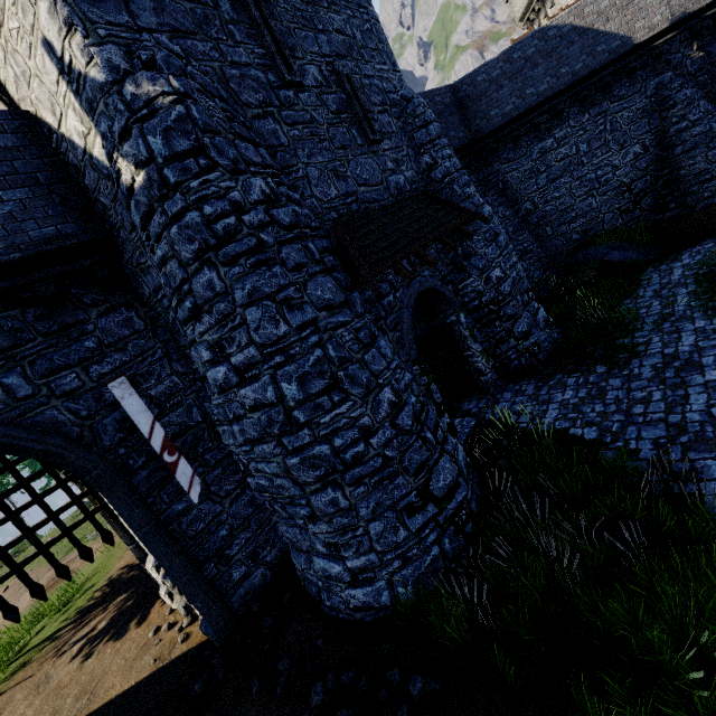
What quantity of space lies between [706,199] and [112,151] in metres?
21.6

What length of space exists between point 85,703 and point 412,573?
29.5 ft

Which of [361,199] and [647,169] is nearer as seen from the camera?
[361,199]

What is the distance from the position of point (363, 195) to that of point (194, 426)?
685cm

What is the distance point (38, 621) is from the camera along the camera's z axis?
1477 centimetres

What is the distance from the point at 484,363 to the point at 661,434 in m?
4.99

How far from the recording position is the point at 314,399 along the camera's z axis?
581 centimetres

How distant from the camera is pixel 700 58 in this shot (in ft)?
49.1

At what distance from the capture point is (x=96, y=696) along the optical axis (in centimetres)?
858

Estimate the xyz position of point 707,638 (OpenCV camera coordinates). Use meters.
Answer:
(3.93, 3.15, 4.02)

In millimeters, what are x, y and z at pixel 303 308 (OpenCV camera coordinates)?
(-881, -808, 5812)

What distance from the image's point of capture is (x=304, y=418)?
5.75 m

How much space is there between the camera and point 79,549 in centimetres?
862

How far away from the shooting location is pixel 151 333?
26.1 ft

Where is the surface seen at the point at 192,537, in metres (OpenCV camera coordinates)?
(-3.57, 3.89, 7.75)

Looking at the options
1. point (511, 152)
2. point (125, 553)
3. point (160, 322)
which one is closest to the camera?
point (160, 322)

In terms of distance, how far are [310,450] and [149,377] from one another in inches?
170

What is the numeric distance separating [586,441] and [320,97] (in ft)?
32.4

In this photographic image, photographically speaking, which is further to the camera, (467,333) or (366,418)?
(467,333)

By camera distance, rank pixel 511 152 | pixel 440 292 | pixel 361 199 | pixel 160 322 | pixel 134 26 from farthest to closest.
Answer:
1. pixel 511 152
2. pixel 440 292
3. pixel 361 199
4. pixel 160 322
5. pixel 134 26

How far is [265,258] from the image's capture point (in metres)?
5.71

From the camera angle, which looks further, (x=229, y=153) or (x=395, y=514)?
(x=395, y=514)

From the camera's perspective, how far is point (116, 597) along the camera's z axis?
12266 millimetres
